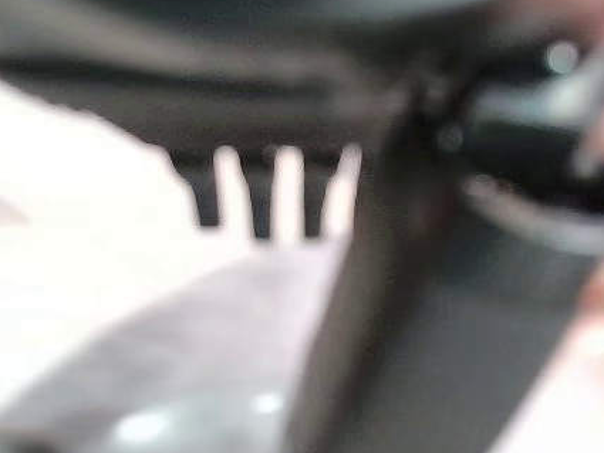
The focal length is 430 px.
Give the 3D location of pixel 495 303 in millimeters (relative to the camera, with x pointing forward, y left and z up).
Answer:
(51, -23, -9)

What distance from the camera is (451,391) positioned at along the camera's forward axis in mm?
61

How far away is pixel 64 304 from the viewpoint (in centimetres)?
54.1

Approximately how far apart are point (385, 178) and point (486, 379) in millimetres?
32

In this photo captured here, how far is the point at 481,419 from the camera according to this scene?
0.07 metres

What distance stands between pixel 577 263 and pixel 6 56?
0.07 metres

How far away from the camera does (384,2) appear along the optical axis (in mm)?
47

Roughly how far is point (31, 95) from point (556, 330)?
0.253 feet

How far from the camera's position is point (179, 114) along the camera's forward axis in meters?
0.07

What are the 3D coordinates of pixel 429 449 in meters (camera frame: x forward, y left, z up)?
(0.072, -0.022, -0.039)

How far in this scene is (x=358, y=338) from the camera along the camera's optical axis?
0.218ft

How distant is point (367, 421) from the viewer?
70 mm

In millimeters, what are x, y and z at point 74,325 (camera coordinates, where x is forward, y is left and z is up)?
(542, 296, -129)

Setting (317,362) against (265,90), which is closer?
(265,90)

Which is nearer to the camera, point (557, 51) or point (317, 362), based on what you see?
point (557, 51)

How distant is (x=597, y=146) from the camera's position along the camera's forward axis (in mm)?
57

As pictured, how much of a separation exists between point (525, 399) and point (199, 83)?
0.221ft

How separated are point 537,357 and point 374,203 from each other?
3.1cm

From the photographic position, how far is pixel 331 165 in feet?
0.35

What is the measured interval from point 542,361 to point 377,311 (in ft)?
0.08
